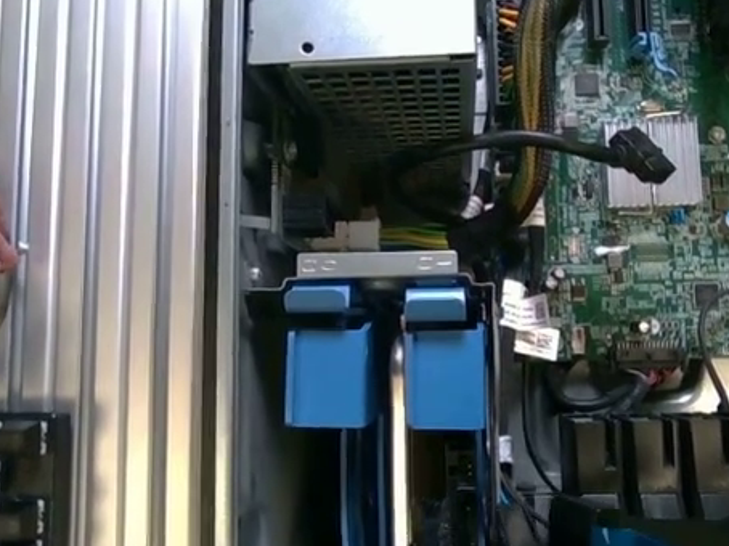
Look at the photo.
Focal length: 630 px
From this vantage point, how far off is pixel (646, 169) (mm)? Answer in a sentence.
From where the picture was taken, pixel (646, 169) is about 228 mm away.

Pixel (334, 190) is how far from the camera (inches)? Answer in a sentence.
Relative to the camera, pixel (334, 190) sits at a depth of 9.2 in.

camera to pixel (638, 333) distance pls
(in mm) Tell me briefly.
From the lens, pixel (638, 333) is about 289 mm away.

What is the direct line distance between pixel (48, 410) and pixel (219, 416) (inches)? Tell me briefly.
distance from pixel (48, 410) to pixel (219, 416) is roughly 9.4 in

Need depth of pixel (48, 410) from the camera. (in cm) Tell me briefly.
Pixel (48, 410) is at a depth of 35.7 cm.

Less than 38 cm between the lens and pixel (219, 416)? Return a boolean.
True

